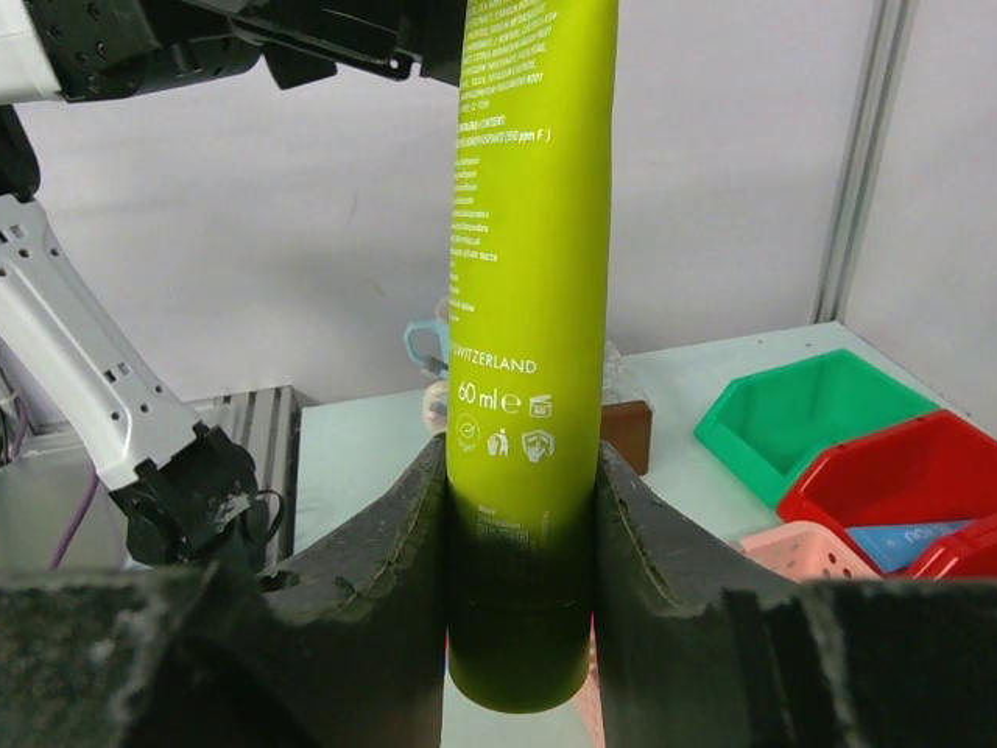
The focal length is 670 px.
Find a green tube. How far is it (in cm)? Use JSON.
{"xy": [530, 237], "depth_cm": 10.0}
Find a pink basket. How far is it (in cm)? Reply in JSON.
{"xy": [796, 549], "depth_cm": 47.8}
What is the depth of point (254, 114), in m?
0.658
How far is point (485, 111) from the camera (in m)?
0.102
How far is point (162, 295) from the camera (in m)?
0.730
